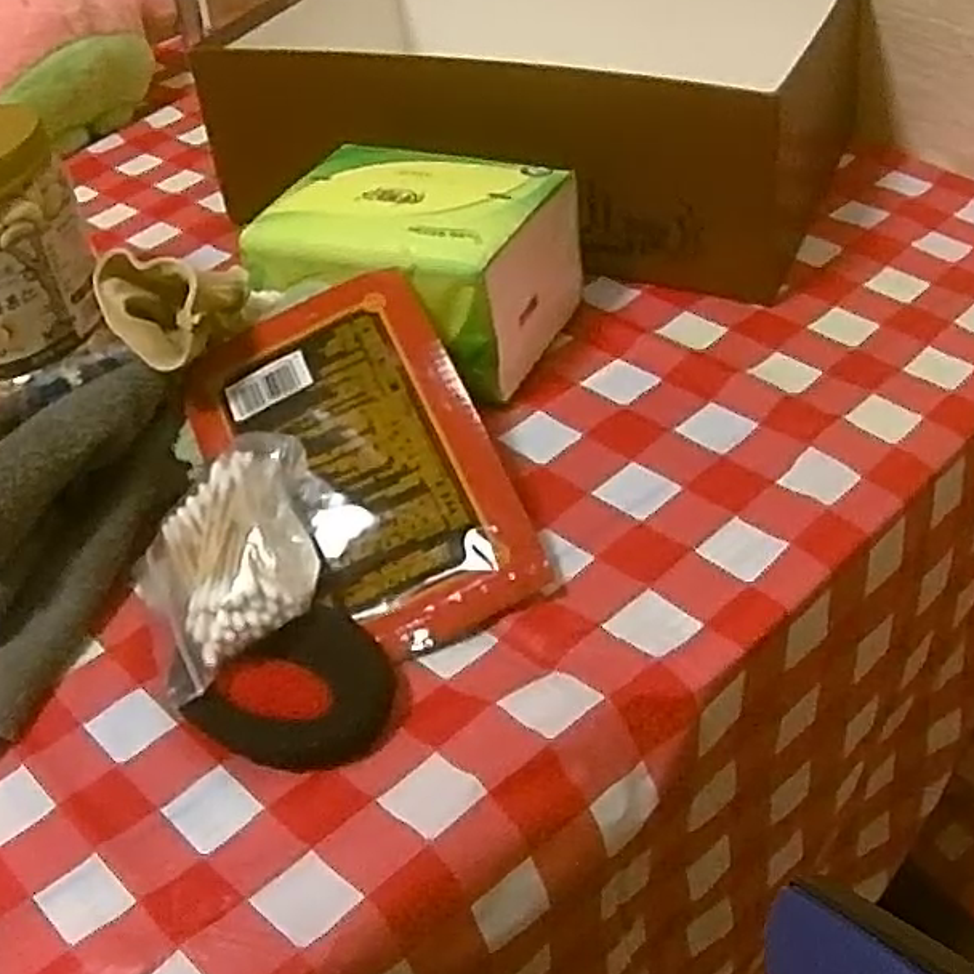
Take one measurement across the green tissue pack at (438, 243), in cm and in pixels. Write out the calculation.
Real span ≈ 14.7 cm
Edges: (304, 175), (574, 313)
Span in the image = √((574 − 304)² + (313 − 175)²) = 303 px
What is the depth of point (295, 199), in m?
0.550
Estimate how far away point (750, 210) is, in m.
0.538
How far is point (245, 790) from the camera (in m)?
0.411
